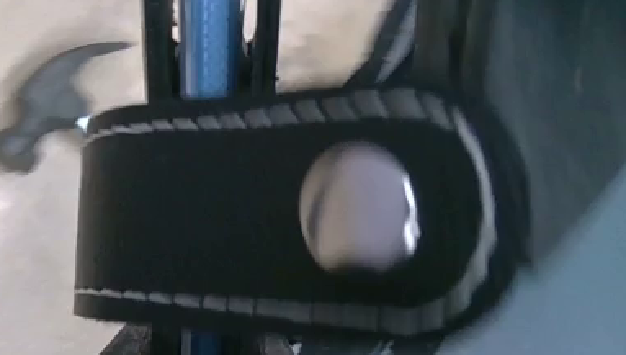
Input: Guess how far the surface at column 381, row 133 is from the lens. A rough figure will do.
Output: The depth of the surface at column 381, row 133 is 0.07 m.
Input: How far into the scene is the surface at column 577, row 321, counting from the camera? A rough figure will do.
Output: The camera sees the surface at column 577, row 321 at a depth of 0.62 m.
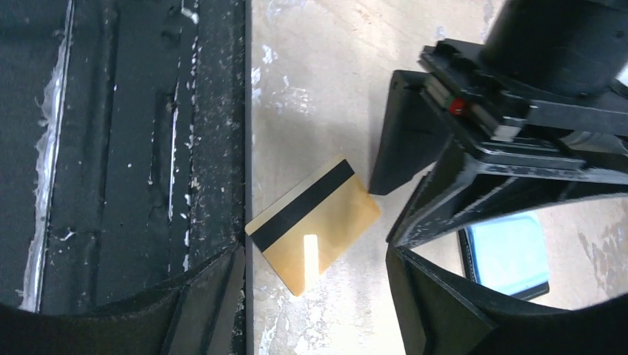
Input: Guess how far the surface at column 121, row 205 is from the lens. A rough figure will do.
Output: The depth of the surface at column 121, row 205 is 0.16 m.
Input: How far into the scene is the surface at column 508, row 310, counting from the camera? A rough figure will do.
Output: The camera sees the surface at column 508, row 310 at a depth of 0.06 m.
